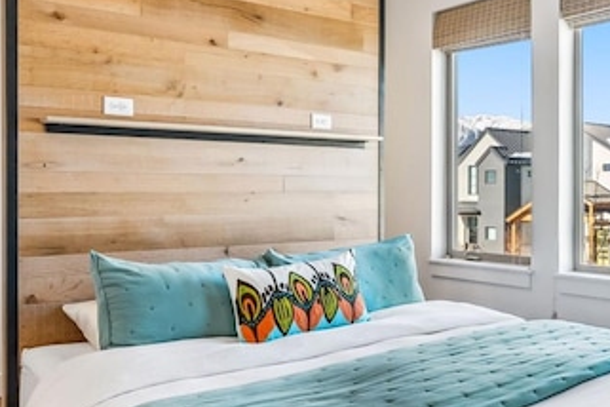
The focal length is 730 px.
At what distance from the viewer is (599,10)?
11.6 ft

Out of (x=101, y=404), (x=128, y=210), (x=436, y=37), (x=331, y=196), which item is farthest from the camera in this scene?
(x=436, y=37)

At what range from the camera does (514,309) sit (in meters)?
3.98

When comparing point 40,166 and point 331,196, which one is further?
point 331,196

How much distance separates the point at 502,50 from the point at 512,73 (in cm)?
17

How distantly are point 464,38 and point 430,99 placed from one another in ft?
1.44

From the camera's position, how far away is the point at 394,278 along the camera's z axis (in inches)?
129

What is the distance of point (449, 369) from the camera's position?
6.95 ft

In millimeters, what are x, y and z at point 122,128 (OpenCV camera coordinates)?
(-748, -306, 3152)

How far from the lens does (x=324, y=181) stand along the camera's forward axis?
3.71m

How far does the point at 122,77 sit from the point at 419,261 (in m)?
2.29

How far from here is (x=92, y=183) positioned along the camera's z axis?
3.09 meters

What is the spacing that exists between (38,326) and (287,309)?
100cm

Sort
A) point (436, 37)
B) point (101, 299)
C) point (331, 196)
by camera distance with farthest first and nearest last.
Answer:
point (436, 37)
point (331, 196)
point (101, 299)

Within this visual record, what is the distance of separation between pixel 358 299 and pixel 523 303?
1403 millimetres

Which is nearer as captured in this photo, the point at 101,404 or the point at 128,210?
the point at 101,404

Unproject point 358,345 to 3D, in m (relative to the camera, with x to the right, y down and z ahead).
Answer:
(0.19, 0.51, 2.59)

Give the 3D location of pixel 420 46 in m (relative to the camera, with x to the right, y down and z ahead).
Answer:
(0.75, -1.00, 4.67)

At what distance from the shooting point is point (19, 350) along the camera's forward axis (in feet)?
9.60

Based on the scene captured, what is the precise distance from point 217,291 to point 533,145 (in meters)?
2.00

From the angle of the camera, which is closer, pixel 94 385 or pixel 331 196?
pixel 94 385

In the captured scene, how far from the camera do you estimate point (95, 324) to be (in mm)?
2754

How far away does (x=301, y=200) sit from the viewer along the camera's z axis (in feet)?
11.9
